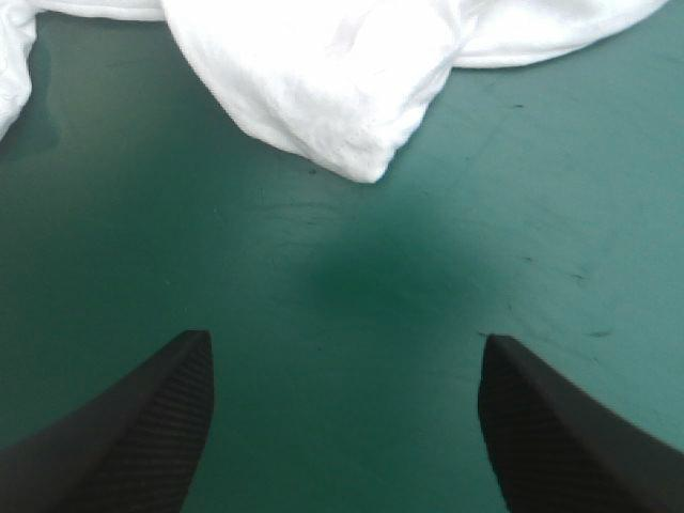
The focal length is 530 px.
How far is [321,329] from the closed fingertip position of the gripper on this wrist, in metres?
0.095

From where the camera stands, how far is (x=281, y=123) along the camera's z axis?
0.653 ft

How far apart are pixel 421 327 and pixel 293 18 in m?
0.130

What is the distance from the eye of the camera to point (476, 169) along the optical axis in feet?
0.670

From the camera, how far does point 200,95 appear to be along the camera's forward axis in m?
0.215

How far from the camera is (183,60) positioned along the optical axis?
0.215m

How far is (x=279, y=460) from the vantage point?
0.731 ft

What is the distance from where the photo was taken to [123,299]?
0.226 meters

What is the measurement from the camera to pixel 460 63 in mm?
200

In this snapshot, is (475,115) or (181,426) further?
(475,115)

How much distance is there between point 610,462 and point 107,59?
0.222 meters

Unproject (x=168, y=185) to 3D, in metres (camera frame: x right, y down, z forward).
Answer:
(-0.072, -0.019, 0.220)

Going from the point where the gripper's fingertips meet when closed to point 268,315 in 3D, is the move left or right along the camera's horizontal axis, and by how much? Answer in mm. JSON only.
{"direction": "left", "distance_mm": 31}

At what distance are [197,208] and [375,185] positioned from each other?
74 mm

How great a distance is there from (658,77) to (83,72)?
22.4 centimetres

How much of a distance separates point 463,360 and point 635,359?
0.063m

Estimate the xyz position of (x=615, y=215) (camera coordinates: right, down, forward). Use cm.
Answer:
(10.3, -0.6, 19.9)

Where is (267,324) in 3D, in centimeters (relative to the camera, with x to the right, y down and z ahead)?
(-3.0, 3.8, 21.9)

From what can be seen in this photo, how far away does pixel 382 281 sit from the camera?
21.2cm

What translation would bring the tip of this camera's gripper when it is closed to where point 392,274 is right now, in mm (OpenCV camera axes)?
(20, -15, 89)

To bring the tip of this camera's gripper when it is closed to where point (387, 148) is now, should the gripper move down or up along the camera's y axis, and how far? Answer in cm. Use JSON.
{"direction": "up", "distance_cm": 6.4}

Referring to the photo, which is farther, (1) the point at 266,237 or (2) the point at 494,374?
(1) the point at 266,237

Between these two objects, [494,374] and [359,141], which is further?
[359,141]

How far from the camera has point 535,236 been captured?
203 millimetres

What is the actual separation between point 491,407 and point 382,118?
0.118m
